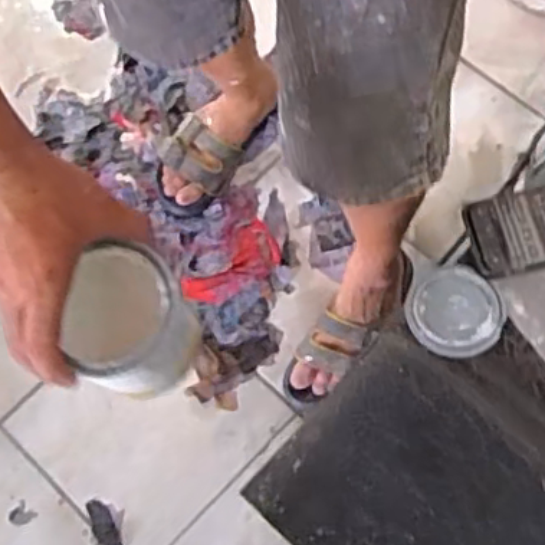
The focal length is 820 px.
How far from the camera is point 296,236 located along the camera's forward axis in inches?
48.10

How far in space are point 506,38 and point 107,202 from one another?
942mm

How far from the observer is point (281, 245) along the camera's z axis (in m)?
1.218

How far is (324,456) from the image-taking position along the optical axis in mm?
738

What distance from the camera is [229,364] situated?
1145mm

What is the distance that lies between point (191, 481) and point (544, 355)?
0.560m

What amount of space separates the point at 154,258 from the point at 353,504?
0.988 ft

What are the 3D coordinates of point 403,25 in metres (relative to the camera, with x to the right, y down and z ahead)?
(0.096, -0.180, 0.598)

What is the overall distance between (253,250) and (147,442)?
314mm

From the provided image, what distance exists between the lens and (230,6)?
0.794 meters

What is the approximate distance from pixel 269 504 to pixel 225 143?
0.637 metres

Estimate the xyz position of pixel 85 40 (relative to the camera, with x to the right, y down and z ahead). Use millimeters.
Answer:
(-310, -385, 1390)

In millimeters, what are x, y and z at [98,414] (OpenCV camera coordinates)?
(-245, 203, 1168)

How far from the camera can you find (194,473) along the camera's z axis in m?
1.120

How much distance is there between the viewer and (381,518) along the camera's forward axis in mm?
707

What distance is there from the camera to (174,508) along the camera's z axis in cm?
110.4

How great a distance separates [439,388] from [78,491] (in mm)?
589

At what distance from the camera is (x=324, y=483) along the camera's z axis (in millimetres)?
725
